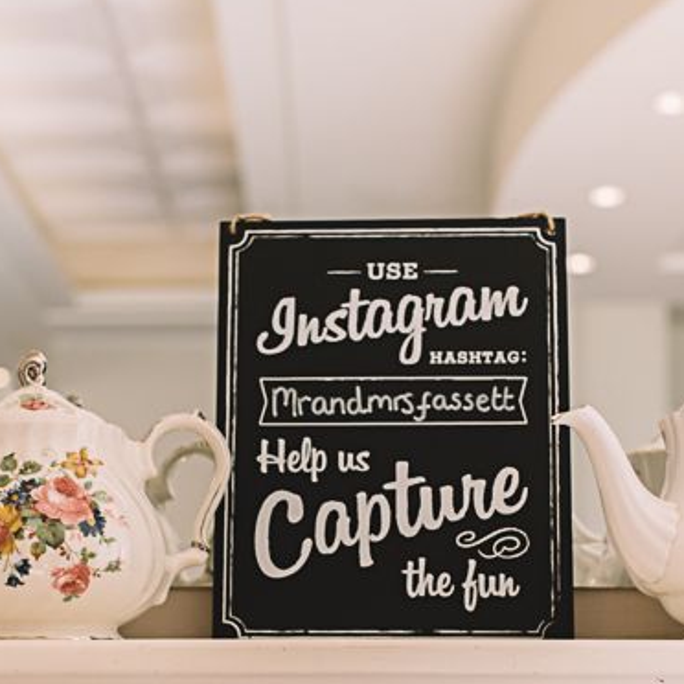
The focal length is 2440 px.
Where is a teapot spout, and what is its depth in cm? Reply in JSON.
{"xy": [626, 501], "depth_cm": 143.1}
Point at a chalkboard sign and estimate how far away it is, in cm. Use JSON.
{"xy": [394, 427], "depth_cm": 153.2}
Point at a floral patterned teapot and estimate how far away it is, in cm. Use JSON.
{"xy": [30, 519], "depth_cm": 144.1}
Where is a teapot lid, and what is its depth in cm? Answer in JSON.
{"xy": [34, 398], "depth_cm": 149.3}
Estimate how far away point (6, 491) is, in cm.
144.8
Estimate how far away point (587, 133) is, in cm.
158.0
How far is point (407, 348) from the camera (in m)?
1.539
